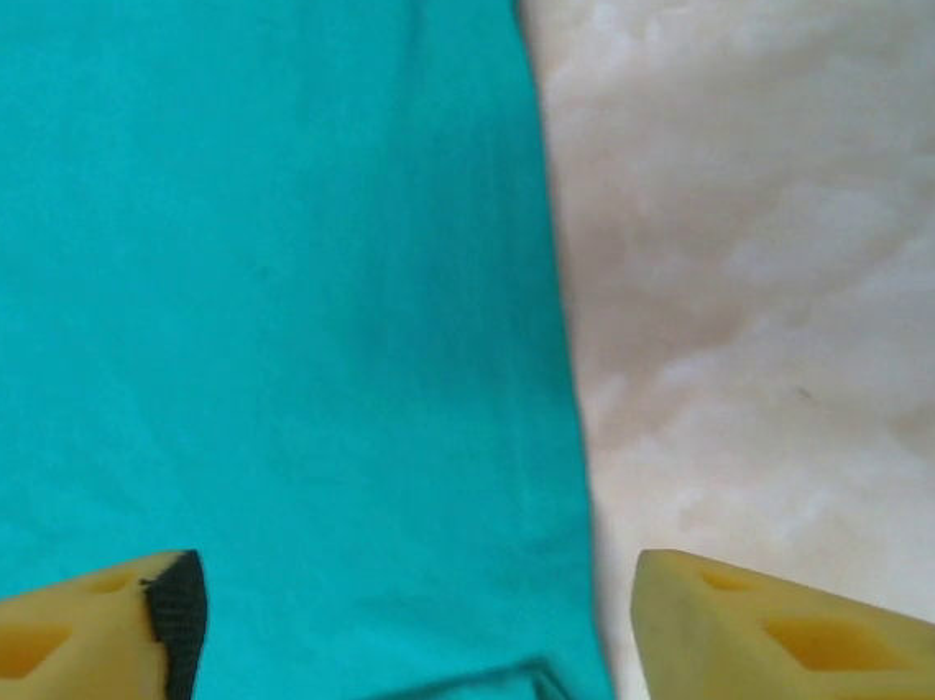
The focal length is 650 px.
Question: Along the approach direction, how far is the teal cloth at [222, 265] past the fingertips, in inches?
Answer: 6.1 inches ahead.

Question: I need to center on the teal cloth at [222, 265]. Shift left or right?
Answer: Left, no doubt.

